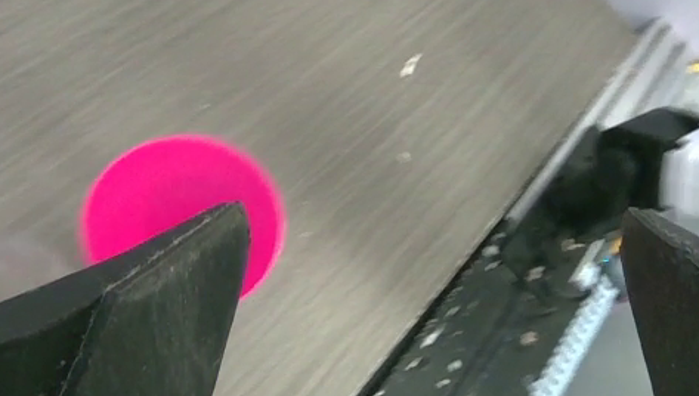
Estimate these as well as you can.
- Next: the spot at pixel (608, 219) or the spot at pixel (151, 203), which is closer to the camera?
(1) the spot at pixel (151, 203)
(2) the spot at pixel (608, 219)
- (1)
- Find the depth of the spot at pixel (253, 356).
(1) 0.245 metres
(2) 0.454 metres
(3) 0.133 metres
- (2)
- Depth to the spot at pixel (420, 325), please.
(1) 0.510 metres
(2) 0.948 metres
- (1)
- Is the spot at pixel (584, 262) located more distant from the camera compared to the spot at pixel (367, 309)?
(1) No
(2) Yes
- (2)
